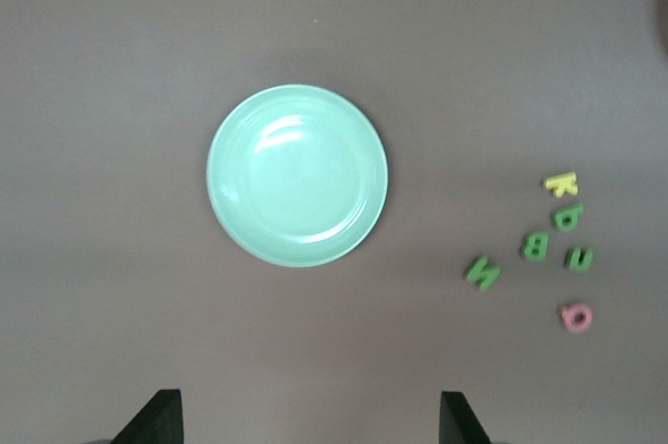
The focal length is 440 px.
Would the green letter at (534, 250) survive a crop that discards the left half of the image?
Answer: yes
If the green letter must end up exactly halfway across the photo, which way does it travel, right or left?
Answer: left
